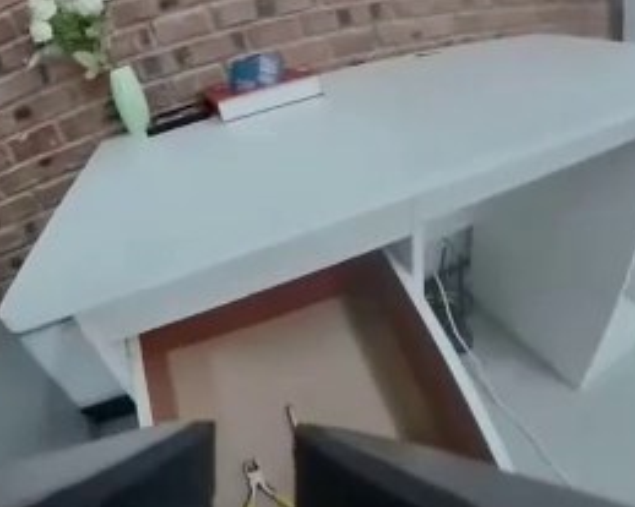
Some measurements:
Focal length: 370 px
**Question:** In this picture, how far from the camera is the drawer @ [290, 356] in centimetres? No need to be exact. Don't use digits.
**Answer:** forty-three centimetres

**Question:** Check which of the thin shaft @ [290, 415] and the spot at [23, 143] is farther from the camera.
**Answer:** the spot at [23, 143]

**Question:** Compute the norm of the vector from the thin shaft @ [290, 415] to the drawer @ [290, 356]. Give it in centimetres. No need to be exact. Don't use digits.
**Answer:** seven centimetres

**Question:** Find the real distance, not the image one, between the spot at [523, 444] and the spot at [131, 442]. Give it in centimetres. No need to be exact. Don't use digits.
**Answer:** ninety-one centimetres

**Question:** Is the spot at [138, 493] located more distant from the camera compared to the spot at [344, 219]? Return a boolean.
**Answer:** false

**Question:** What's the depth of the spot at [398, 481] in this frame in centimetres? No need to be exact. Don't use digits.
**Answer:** seven centimetres

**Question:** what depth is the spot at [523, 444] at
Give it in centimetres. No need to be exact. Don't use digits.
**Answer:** seventy-four centimetres

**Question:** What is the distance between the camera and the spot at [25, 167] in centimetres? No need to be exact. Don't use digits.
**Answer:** sixty centimetres

